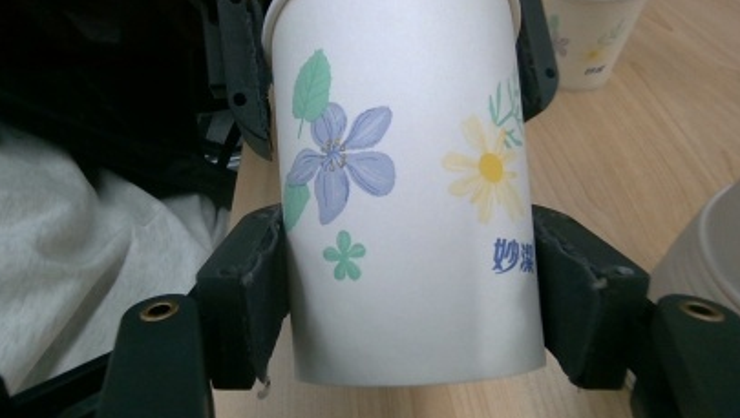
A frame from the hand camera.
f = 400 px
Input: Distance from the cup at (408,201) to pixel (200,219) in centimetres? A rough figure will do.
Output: 28 centimetres
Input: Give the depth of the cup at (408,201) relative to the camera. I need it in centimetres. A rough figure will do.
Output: 7 centimetres
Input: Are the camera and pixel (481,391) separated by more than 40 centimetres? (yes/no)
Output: no
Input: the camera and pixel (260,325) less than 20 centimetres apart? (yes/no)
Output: yes
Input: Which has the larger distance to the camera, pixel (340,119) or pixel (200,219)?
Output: pixel (200,219)
